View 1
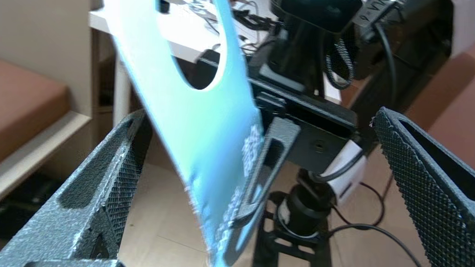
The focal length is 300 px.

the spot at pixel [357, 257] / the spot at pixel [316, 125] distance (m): 1.30
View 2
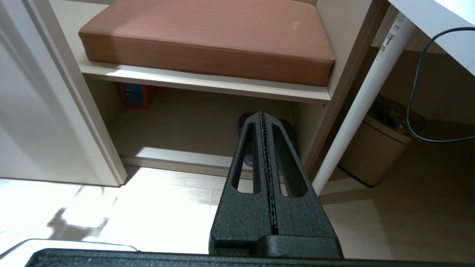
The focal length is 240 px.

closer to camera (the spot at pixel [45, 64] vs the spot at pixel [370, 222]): spot at pixel [45, 64]
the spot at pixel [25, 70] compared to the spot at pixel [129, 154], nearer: spot at pixel [25, 70]
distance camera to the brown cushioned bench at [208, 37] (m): 0.63
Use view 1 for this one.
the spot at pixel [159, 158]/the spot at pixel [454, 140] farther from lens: spot at pixel [454, 140]
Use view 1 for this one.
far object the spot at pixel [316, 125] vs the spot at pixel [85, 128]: spot at pixel [85, 128]
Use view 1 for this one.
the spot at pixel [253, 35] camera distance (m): 0.84
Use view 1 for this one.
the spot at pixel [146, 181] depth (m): 1.24
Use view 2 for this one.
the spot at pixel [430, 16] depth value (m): 0.30
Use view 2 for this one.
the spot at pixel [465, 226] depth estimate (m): 0.87
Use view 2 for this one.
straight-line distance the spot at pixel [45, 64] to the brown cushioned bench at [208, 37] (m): 0.37
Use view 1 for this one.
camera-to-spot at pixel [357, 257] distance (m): 1.29
